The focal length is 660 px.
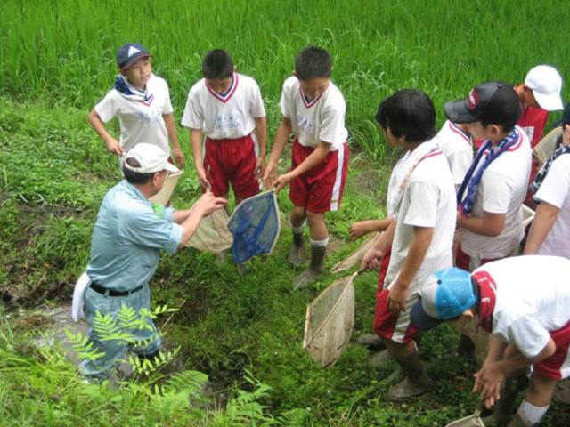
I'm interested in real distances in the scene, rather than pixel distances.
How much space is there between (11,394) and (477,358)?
94.5 inches

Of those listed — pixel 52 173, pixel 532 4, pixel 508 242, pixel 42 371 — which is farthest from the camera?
pixel 532 4

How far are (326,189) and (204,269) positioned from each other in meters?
1.03

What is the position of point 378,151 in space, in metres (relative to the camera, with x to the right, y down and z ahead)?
(0.84, -0.56, 5.97)

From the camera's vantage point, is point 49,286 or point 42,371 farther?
point 49,286

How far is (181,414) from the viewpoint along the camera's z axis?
2.71m

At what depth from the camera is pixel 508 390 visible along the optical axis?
10.6 ft

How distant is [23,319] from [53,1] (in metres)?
4.76

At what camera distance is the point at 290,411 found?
3191 mm

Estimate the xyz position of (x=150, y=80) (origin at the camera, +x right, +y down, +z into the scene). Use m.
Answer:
(-0.88, -0.88, 4.35)

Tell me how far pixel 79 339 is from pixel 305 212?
7.28 ft

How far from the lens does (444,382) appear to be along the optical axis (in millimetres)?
3578

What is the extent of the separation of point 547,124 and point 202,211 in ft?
12.0

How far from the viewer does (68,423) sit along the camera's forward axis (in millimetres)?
2479

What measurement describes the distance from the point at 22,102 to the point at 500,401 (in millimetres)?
5271

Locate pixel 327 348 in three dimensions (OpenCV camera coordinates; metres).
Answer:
(0.23, 0.72, 3.53)

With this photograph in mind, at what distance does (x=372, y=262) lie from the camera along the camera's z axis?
3.43m

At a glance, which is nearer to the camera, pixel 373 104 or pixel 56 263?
pixel 56 263

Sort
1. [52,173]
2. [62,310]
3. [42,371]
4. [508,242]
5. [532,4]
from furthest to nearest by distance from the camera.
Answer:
[532,4] → [52,173] → [62,310] → [508,242] → [42,371]

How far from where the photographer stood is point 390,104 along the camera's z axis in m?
2.90

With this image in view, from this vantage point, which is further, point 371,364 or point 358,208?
point 358,208

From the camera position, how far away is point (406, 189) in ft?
9.55

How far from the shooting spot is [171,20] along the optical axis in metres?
7.10
